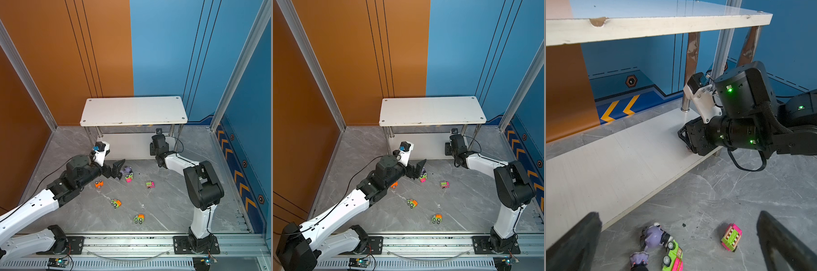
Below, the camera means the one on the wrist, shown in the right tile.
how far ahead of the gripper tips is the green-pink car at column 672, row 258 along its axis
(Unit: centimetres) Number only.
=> 9.9
